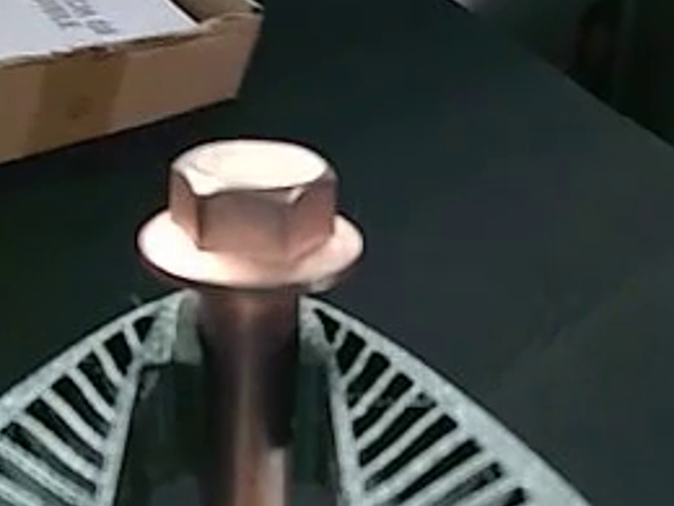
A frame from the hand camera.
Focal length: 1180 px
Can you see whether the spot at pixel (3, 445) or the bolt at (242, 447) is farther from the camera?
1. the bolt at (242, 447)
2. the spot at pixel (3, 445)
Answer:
1
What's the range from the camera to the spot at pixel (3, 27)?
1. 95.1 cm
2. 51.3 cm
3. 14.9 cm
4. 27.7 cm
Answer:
2
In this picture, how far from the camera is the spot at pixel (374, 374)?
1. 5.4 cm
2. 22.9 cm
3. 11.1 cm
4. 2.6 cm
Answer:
3
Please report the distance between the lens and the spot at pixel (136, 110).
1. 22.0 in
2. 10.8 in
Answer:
1
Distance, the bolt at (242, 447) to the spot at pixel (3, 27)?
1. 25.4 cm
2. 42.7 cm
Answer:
2
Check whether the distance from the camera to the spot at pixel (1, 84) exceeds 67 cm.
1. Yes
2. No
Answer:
2
